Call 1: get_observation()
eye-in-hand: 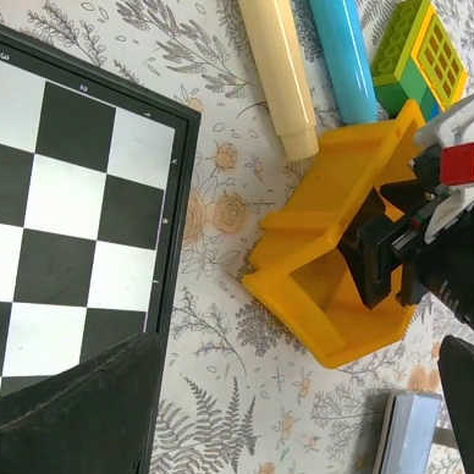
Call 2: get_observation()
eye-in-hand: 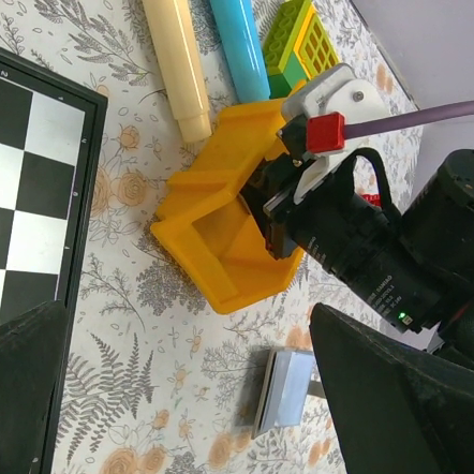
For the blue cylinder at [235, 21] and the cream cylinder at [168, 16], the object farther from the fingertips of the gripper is the blue cylinder.
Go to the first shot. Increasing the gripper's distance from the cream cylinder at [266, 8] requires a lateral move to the right.
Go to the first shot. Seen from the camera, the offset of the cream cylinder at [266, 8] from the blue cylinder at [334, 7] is 4.6 centimetres left, 2.8 centimetres down and 4.7 centimetres back.
